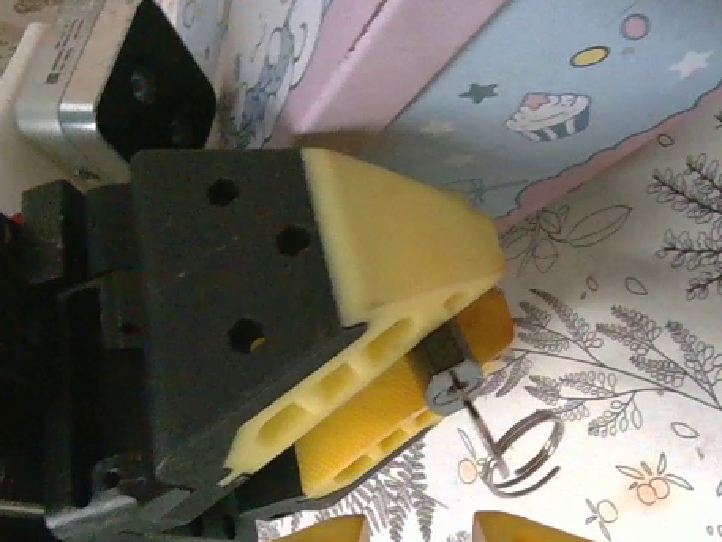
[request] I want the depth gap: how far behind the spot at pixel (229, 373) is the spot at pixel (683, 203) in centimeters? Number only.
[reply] 5.0
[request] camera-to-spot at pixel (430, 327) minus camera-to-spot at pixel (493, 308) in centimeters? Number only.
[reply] -2.9
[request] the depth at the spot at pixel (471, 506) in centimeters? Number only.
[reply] 18.9
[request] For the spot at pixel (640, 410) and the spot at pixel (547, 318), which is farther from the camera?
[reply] spot at pixel (547, 318)
